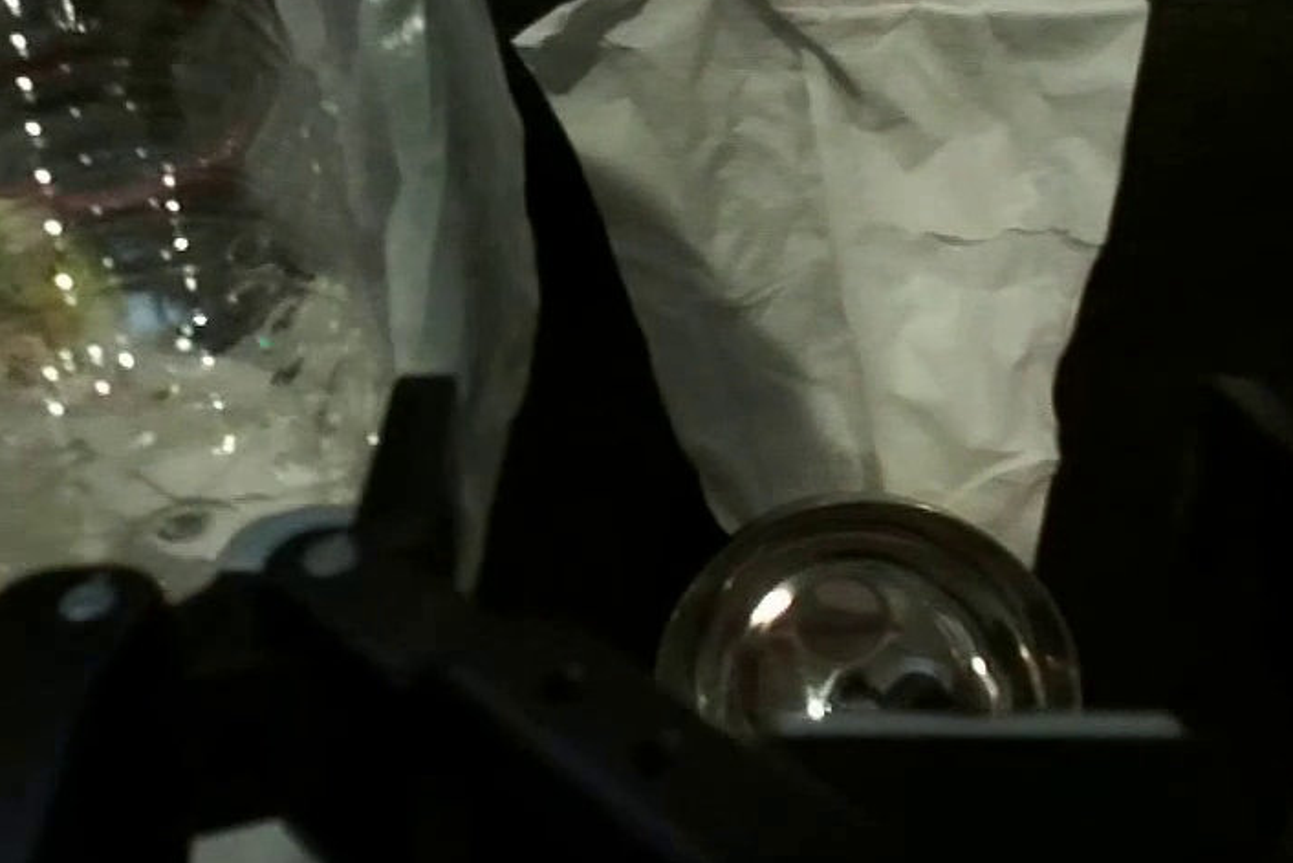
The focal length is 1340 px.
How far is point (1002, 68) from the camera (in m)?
0.413
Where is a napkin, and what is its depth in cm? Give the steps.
Location: (841, 112)
Edge pixels: (597, 201), (1095, 254)
Size in the image = √((1095 − 597)² + (254 − 201)²) = 501 px
Physical size ≈ 15.8 cm
Depth = focal length × physical size ÷ size in the image = 1340 × 15.8 ÷ 501 = 42.3 cm
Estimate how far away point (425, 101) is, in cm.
17.3
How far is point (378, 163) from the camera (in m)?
0.181
